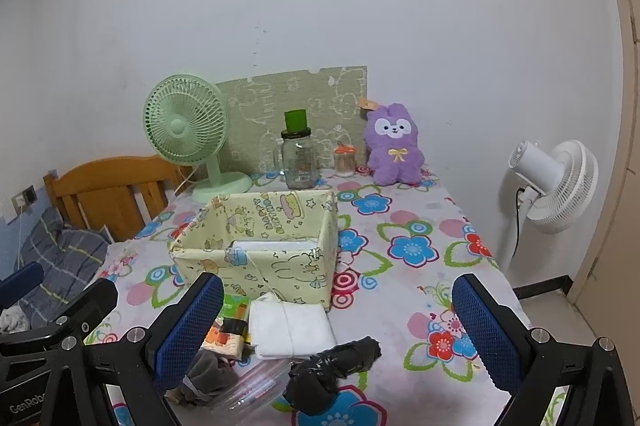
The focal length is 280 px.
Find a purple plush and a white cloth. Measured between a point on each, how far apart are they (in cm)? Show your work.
Purple plush: pixel (393, 145), depth ≈ 62.6 cm
White cloth: pixel (292, 329), depth ≈ 25.2 cm
Gap in the image plane ≈ 30.8 cm
Depth gap = 62.6 - 25.2 = 37.4 cm
Straight-line distance = sqrt(gap in the image plane^2 + depth gap^2) = sqrt(30.8^2 + 37.4^2) = 48.4 cm
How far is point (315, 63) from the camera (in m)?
0.661
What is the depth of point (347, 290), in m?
0.349
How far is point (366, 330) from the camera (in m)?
0.287
